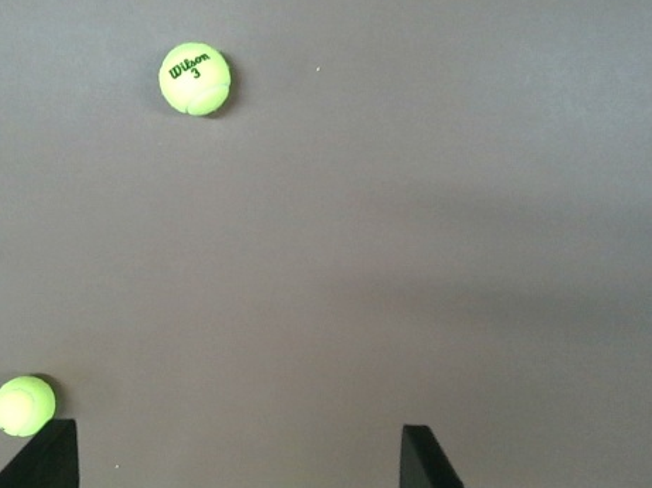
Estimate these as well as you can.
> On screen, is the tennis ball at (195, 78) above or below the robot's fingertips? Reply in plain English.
The tennis ball at (195, 78) appears above the robot's fingertips in the image.
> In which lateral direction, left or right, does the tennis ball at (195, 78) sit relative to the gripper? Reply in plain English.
Confirmed: left.
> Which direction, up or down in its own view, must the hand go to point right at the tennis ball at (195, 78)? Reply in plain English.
I'd say up.
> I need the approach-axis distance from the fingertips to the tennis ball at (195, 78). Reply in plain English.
36.7 centimeters ahead.
